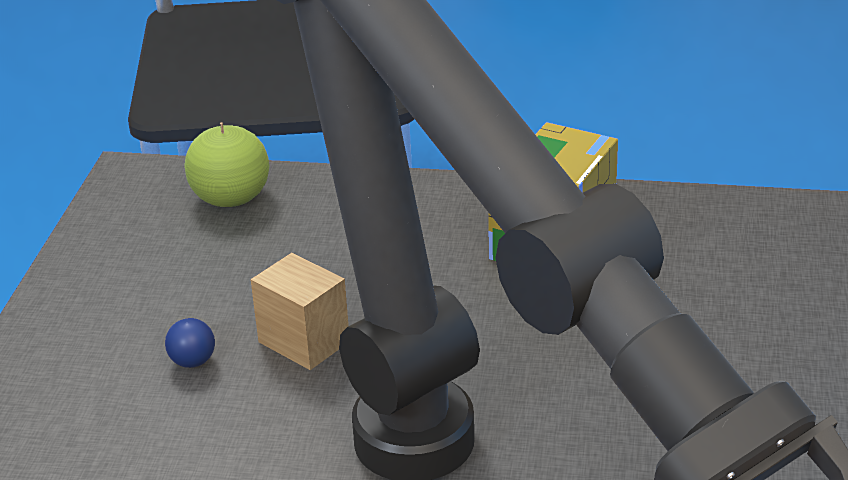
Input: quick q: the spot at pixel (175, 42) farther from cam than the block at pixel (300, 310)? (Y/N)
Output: Y
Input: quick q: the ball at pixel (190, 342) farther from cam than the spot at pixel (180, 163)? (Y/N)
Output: N
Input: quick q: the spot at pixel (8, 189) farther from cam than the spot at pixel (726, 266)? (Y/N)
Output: Y
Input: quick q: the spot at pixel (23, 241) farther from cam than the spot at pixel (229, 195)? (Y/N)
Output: Y
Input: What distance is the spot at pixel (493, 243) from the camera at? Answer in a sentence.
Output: I'd estimate 134 cm.
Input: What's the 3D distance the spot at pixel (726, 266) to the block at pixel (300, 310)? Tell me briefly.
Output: Estimated: 38 cm.
